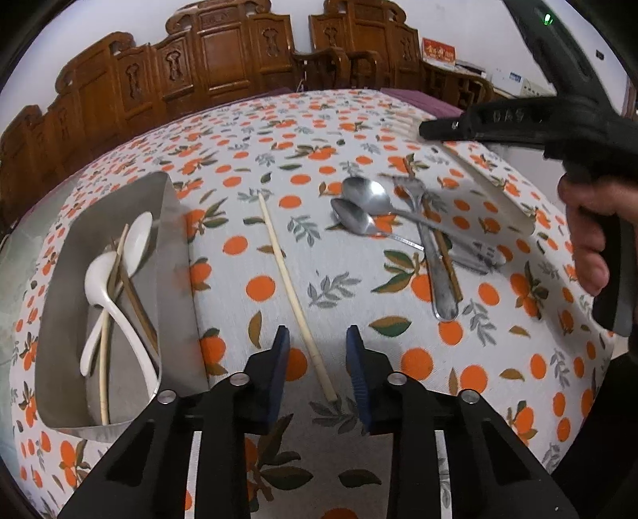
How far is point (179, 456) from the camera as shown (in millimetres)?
45

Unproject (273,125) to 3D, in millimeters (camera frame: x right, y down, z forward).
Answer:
(-76, -245, 356)

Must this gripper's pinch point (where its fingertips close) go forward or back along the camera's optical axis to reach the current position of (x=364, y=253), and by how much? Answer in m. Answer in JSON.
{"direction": "forward", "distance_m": 0.053}

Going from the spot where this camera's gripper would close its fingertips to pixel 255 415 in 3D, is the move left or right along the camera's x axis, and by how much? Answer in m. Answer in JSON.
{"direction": "left", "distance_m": 0.018}

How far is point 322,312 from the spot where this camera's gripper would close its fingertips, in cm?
2.6

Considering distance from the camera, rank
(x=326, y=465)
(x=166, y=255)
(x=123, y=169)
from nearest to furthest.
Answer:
(x=326, y=465) → (x=166, y=255) → (x=123, y=169)

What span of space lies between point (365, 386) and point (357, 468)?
0.226 feet

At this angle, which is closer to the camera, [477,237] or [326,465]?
[326,465]

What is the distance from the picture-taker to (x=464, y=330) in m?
0.143

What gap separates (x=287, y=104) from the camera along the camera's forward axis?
44.8 centimetres

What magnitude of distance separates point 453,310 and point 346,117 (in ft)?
1.261

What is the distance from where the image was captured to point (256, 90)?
91.7cm

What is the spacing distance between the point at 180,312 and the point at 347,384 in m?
0.104

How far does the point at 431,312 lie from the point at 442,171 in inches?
8.33

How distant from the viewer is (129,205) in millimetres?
183

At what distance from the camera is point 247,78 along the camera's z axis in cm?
86.7

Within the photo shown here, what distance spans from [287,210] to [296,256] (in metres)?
0.056

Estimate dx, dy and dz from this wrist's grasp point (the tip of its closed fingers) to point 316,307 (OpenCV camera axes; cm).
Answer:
(-0.1, -1.2, 2.6)

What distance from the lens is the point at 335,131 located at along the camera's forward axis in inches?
13.08

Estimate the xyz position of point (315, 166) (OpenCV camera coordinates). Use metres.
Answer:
(-0.004, -0.121, 0.263)

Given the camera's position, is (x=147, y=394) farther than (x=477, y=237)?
No

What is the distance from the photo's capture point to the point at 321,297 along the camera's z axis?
0.161 m

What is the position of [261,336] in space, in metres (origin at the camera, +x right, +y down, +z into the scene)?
(-0.035, 0.040, 0.145)

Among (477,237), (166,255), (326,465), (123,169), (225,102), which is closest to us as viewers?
(326,465)

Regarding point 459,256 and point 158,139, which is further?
point 158,139

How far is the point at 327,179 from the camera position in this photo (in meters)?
0.245

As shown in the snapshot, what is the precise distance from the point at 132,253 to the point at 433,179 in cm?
32.5
